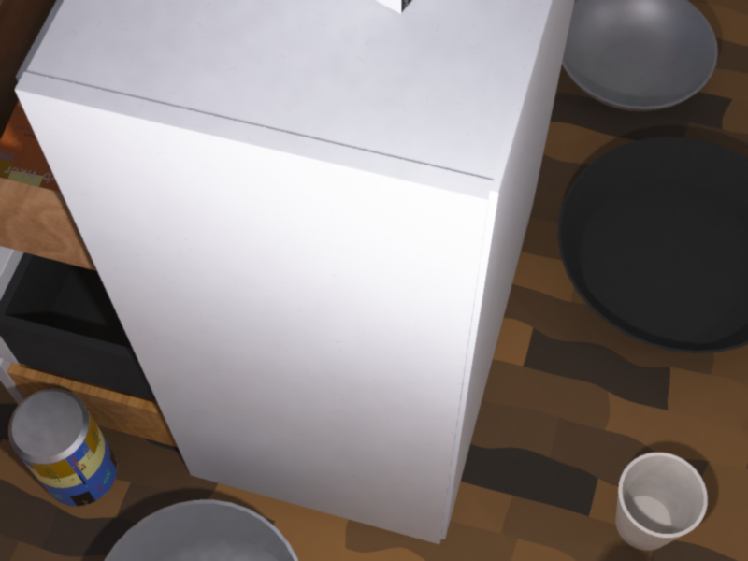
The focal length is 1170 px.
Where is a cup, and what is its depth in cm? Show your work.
Location: (658, 500)
Endpoints: (615, 519), (699, 477)
Apparent span = √((699 − 615)² + (519 − 477)²) = 94 px
Real span ≈ 8.0 cm
Distance = focal length × real span / apparent span = 1170 × 8.0 / 94 = 99.6 cm
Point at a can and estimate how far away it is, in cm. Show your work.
Location: (63, 447)
Endpoints: (30, 469), (97, 425)
Apparent span = √((97 − 30)² + (469 − 425)²) = 80 px
Real span ≈ 6.3 cm
Distance = focal length × real span / apparent span = 1170 × 6.3 / 80 = 92.1 cm
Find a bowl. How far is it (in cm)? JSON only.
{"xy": [640, 51], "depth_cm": 128.3}
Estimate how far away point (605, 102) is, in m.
1.210
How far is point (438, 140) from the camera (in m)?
0.547
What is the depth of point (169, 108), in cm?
55.6
